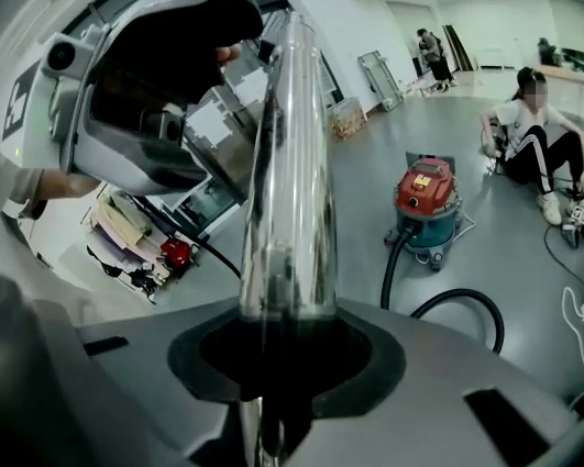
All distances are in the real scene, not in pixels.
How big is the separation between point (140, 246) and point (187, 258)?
60.0cm

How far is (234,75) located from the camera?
164.9cm

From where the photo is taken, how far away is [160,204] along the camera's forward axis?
166.3 cm

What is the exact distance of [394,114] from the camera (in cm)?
211.5

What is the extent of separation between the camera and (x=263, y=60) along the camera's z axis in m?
1.67

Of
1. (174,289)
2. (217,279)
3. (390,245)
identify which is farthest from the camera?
(174,289)

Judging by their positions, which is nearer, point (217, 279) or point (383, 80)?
point (217, 279)

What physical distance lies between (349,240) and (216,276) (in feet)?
4.58

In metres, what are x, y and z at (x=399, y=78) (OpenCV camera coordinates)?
(2.236, -3.062, 2.170)

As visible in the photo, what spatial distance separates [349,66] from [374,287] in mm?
3231

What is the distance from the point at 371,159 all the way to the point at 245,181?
6.041 ft

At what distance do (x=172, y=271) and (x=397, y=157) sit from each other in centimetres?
300.8

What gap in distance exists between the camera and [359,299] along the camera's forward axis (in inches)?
34.24

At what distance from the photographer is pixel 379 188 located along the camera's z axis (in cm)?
131.3

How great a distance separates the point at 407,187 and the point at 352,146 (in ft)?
5.88

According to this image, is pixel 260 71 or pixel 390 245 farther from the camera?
pixel 260 71

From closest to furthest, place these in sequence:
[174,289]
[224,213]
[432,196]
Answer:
[432,196] < [174,289] < [224,213]

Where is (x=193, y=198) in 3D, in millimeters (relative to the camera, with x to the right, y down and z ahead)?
(-1535, -520, 2304)

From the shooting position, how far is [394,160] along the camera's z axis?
1.43 m

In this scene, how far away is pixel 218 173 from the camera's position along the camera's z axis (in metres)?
2.24

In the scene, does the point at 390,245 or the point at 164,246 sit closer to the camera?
the point at 390,245

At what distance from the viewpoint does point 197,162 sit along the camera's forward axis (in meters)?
2.04

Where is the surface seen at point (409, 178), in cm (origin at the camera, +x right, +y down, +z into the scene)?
(52.3, -23.1, 62.2)
